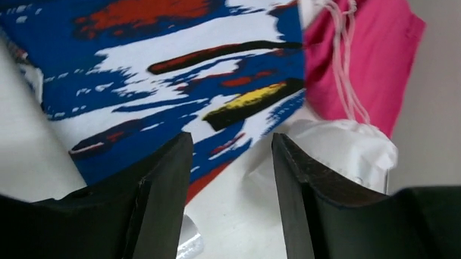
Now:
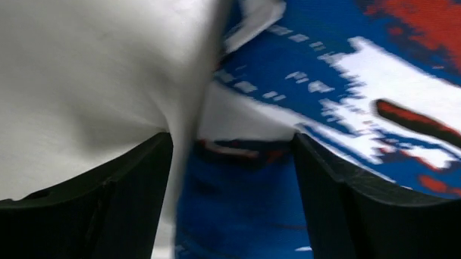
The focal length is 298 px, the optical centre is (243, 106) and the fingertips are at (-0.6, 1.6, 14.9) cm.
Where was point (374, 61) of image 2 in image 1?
[123, 53]
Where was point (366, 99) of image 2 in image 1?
[140, 72]
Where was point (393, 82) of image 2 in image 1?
[148, 53]
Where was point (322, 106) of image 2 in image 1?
[116, 92]
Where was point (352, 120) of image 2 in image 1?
[143, 86]
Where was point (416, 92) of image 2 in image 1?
[170, 46]
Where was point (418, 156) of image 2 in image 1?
[208, 75]
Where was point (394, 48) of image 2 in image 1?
[127, 39]
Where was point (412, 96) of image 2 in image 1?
[170, 50]
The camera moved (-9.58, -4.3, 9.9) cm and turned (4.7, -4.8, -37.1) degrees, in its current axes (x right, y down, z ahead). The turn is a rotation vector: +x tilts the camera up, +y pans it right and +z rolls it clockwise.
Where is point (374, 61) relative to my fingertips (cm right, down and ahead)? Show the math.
Match in image 1: (123, 53)
Lens distortion: small
Corrected for the turn = (123, 53) rotated by (-4.7, 4.8, 37.1) degrees = (197, 26)
Parallax in x = 197 − 374 = -177 px
Pixels from centre = 197 − 243 = -46 px
Depth = (focal length × move right − pixels from centre × move ahead) / parallax = (298 × (-9.58) − (-46) × 9.9) / (-177) = (-2854.84 − (-455.4)) / (-177) = -2399.44 / (-177) = 13.6 cm
Right of the camera = (x − centre x) × depth / focal length = (374 − 243) × 13.6 / 298 = 6.0 cm
Down from the camera = (y − centre y) × depth / focal length = (61 − 106) × 13.6 / 298 = -2.1 cm
From the fingertips = (right, down, depth) − fingertips = (6.0, -2.1, 13.6) − (-0.6, 1.6, 14.9) = (6.6, -3.7, -1.3) cm
Is that point where the fingertips would close? no
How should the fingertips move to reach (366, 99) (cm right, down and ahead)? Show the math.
Match in image 1: (140, 72)
Lens distortion: small
Corrected for the turn = (140, 72) rotated by (-4.7, 4.8, 37.1) degrees = (199, 50)
Parallax in x = 199 − 366 = -167 px
Pixels from centre = 199 − 243 = -44 px
Depth = (focal length × move right − pixels from centre × move ahead) / parallax = (298 × (-9.58) − (-44) × 9.9) / (-167) = (-2854.84 − (-435.6)) / (-167) = -2419.24 / (-167) = 14.5 cm
Right of the camera = (x − centre x) × depth / focal length = (366 − 243) × 14.5 / 298 = 6.0 cm
Down from the camera = (y − centre y) × depth / focal length = (99 − 106) × 14.5 / 298 = -0.3 cm
From the fingertips = (right, down, depth) − fingertips = (6.0, -0.3, 14.5) − (-0.6, 1.6, 14.9) = (6.6, -1.9, -0.4) cm
Is that point where the fingertips would close? no
